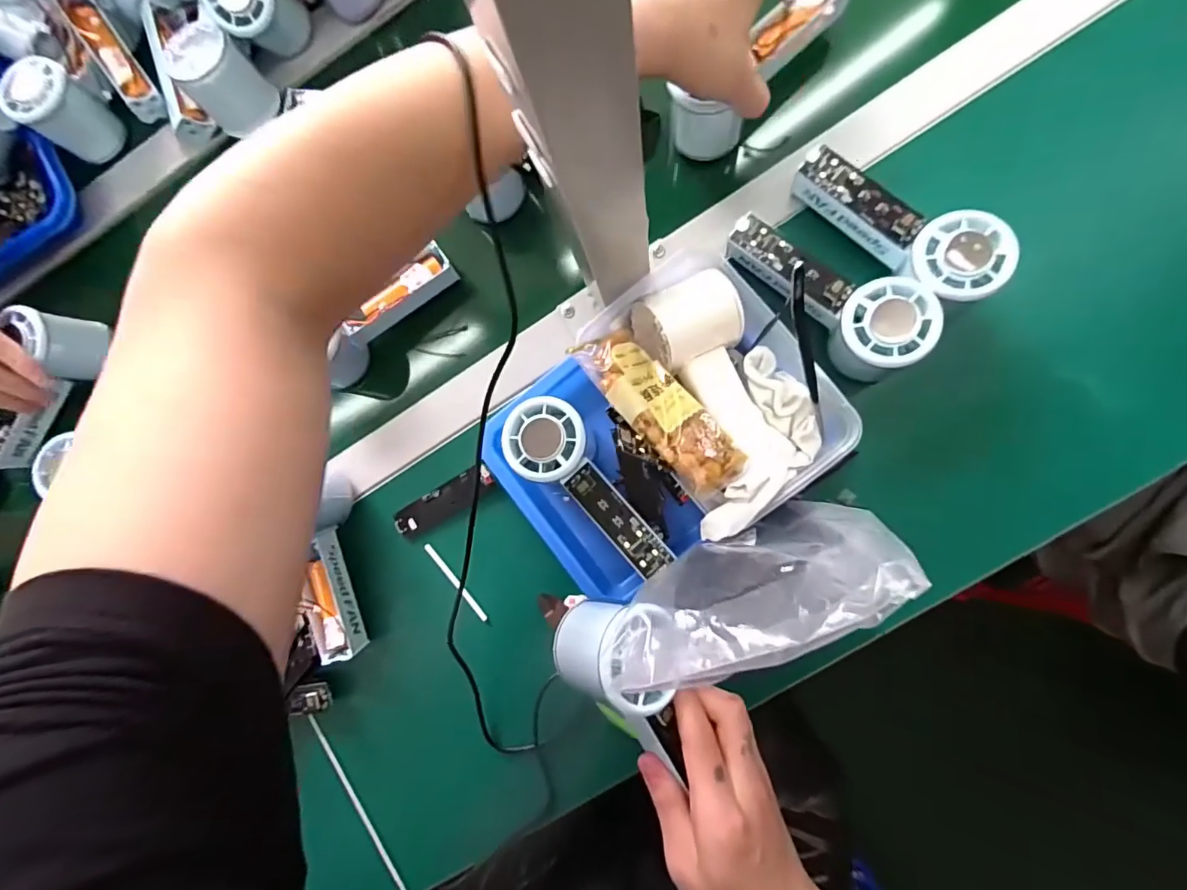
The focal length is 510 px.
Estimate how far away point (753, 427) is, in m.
0.319
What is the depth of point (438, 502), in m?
0.407
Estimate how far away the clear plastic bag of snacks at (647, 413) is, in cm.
33.1
